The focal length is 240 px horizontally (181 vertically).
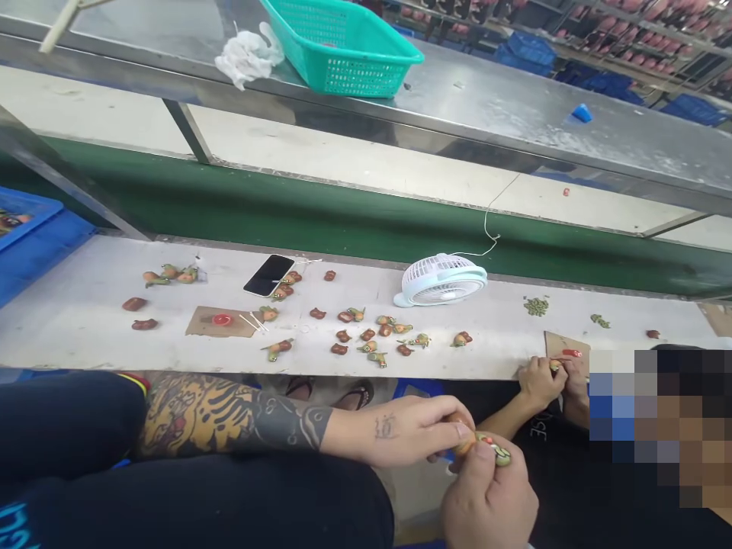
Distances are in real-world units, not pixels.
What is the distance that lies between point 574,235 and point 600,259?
0.662 ft

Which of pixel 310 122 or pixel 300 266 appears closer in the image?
pixel 310 122

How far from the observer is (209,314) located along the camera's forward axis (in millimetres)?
611

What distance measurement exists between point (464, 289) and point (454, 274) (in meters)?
0.09

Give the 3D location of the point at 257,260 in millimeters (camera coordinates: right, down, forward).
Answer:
(-305, -52, 686)

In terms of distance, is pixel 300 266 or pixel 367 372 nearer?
pixel 367 372

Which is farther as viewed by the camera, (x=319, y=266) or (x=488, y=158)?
(x=319, y=266)

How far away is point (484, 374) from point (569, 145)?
700 mm

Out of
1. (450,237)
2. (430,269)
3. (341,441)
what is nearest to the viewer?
(341,441)

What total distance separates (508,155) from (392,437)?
51.6 centimetres

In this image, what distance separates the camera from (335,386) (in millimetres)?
1214

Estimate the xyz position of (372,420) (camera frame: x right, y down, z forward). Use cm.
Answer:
(0.7, 19.1, 23.3)

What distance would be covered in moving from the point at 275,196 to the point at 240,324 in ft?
1.86

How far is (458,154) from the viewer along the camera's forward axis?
369 millimetres

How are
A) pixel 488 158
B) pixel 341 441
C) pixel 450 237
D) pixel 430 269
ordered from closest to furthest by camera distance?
pixel 341 441 < pixel 488 158 < pixel 430 269 < pixel 450 237

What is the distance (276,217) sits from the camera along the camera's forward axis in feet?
2.60

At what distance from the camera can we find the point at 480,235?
917 mm

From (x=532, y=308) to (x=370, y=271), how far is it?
58.5cm

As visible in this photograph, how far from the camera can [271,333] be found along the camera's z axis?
60.9cm

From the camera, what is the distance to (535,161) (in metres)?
0.38

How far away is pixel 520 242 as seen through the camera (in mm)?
993

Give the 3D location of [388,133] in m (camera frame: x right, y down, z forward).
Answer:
(0.034, -0.270, 0.347)

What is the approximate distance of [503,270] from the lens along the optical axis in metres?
0.89
